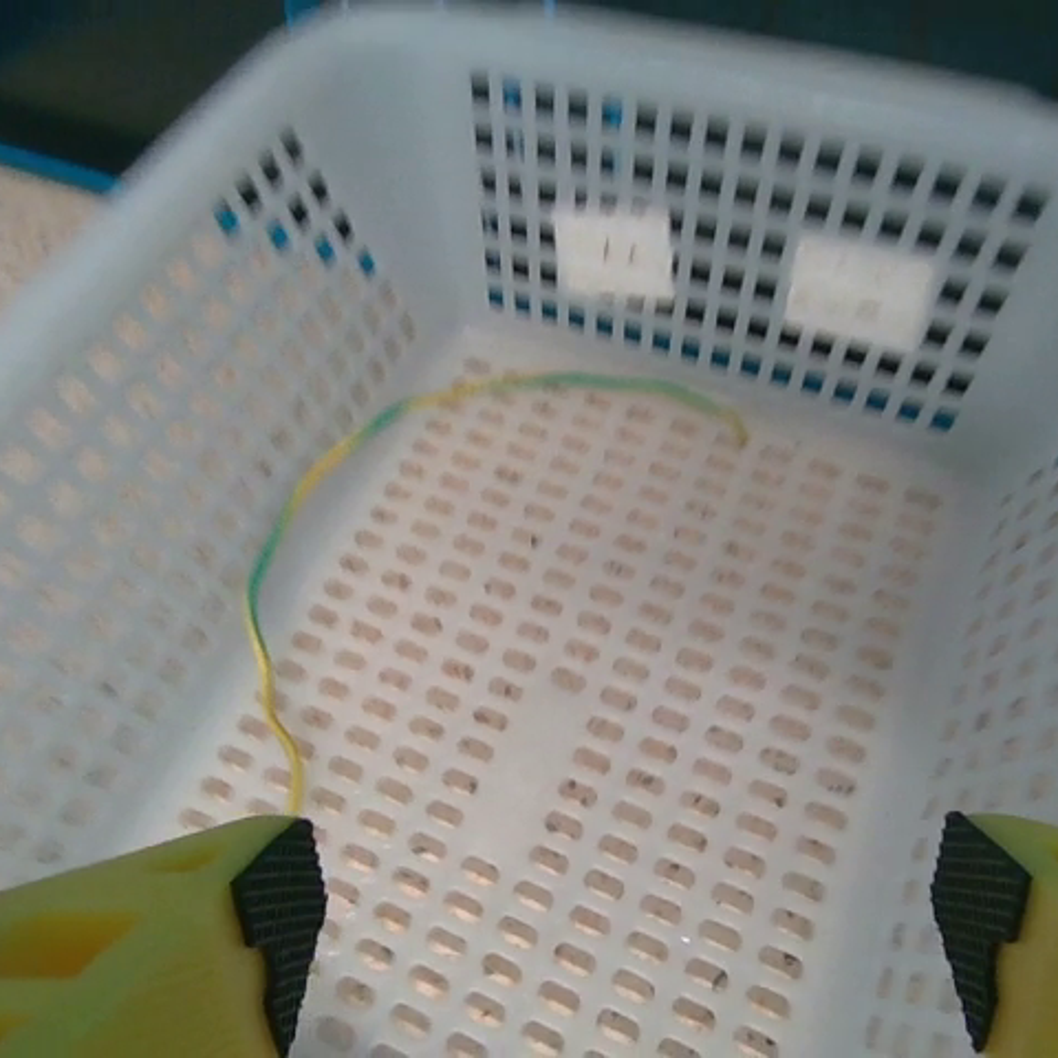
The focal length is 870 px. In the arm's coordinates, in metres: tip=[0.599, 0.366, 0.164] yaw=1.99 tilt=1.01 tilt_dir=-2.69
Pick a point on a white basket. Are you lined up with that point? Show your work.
White basket: at (646, 695)
Going straight down, the gripper lands at: (654, 971)
Offset right in the picture ≈ 0.000 m
Offset up in the picture ≈ 0.070 m
Picture right, in the arm's axes = (cos(yaw), sin(yaw)) = (cos(1.99), sin(1.99)) = (-0.407, 0.913)
Picture up, in the arm's axes = (-sin(yaw), cos(yaw)) = (-0.913, -0.407)
Move = offset right × picture right + offset up × picture up = 0.000 × (-0.407, 0.913) + 0.070 × (-0.913, -0.407) = (-0.064, -0.028) m
Goal = tip + move = (0.599, 0.366) + (-0.064, -0.028) = (0.535, 0.338) m
Length of the move = √((-0.064)² + (-0.028)²) = 0.070 m
Lined up (within 0.02 m)? 0.070 ≥ 0.02, so no
